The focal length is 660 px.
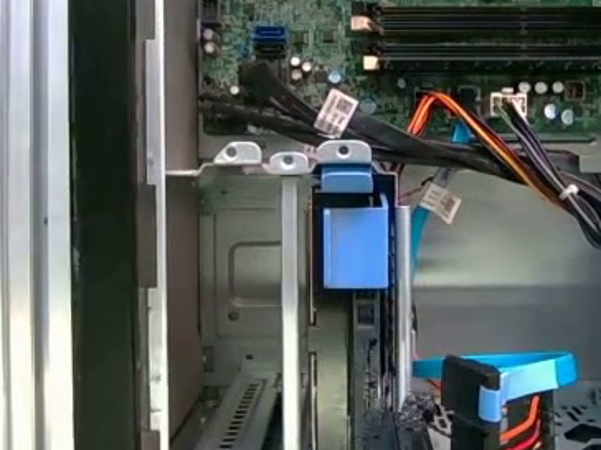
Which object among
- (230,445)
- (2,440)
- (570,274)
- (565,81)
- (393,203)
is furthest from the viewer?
(2,440)

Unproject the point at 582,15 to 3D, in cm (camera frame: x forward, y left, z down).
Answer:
(32.9, -14.9, -11.1)

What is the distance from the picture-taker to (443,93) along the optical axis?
312 millimetres

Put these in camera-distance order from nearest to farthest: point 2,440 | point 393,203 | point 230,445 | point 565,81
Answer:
point 393,203
point 230,445
point 565,81
point 2,440

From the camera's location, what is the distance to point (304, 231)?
22.4 cm

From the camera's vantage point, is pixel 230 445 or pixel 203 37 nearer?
pixel 230 445

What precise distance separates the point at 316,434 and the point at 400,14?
21.7cm

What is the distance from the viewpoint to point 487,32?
33.2cm

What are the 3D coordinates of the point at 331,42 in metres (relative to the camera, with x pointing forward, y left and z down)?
(0.343, -0.016, -0.098)

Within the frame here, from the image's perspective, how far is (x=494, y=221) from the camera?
36.3 cm

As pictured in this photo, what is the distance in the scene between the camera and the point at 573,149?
1.148ft

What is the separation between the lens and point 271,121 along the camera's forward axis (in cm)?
29.5

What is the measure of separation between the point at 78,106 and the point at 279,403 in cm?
18.4

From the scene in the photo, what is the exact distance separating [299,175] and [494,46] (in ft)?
0.57

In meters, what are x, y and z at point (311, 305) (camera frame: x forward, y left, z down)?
(0.221, -0.004, 0.027)

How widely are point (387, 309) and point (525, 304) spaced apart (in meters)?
0.18

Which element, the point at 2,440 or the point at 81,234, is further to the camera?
the point at 2,440

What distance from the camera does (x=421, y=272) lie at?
368mm

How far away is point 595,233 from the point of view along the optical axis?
28.6cm

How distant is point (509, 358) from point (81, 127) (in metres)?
0.14

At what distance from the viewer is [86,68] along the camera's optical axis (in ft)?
0.64

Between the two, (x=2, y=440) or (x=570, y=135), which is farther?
(x=2, y=440)

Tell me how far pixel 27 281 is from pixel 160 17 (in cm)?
23.4
